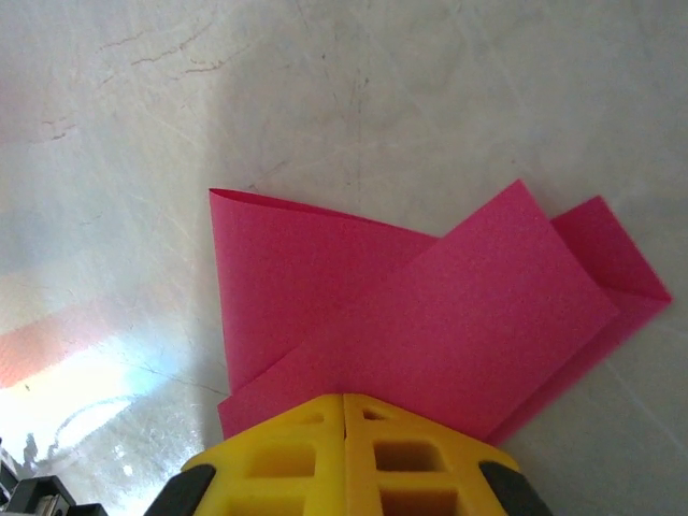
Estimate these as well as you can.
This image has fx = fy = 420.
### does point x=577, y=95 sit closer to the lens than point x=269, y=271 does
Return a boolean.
true

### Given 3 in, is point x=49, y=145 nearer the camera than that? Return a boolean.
false

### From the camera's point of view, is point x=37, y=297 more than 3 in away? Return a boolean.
true

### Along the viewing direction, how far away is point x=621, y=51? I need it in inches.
1.8 in

